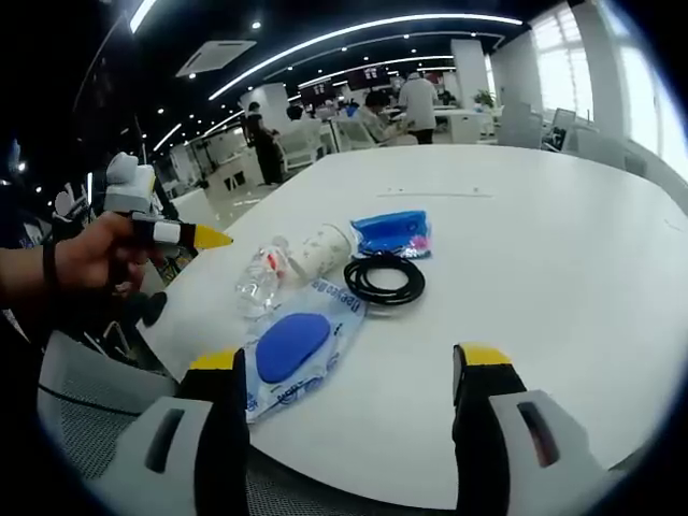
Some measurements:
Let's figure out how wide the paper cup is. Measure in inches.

2.3 inches

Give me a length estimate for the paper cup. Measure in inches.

3.7 inches

